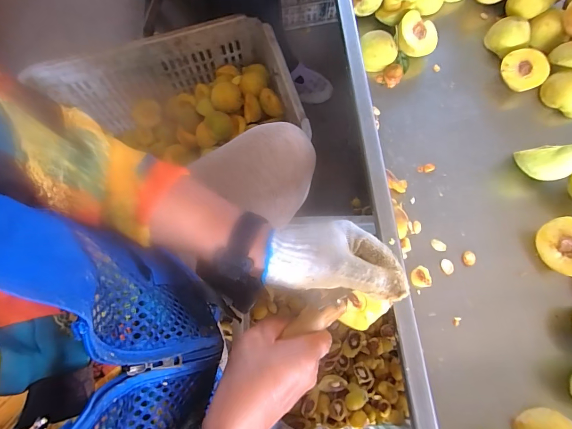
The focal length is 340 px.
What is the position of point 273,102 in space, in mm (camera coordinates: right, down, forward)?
(-28, -243, 726)

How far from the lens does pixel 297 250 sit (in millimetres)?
286

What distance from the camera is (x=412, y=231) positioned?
423 mm

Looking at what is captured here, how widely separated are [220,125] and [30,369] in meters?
0.666

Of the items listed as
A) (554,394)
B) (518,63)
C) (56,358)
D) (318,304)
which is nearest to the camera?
(56,358)

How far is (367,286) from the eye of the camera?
0.878 ft

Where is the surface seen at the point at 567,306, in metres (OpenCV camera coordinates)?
(0.327, 0.107, 0.390)

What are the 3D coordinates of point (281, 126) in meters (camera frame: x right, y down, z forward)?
(-0.005, -0.119, 0.452)

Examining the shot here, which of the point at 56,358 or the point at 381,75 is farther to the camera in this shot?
the point at 381,75

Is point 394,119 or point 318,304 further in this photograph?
point 394,119

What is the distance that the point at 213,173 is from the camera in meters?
0.428

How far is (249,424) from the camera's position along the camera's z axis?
0.234 m

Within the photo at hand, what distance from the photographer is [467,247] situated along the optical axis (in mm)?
415

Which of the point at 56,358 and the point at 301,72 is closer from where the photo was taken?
the point at 56,358

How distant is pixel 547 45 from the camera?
49.0 cm

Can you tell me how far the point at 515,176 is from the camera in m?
0.458

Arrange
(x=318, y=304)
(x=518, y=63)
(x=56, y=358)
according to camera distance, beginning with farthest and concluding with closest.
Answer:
(x=518, y=63) → (x=318, y=304) → (x=56, y=358)

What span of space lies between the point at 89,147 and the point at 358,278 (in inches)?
9.28

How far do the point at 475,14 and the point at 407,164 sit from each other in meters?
0.293

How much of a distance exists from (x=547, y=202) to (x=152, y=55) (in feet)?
2.573

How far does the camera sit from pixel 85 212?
28.1 cm

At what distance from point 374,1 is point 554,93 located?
0.284 m

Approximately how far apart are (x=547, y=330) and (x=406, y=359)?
0.656ft
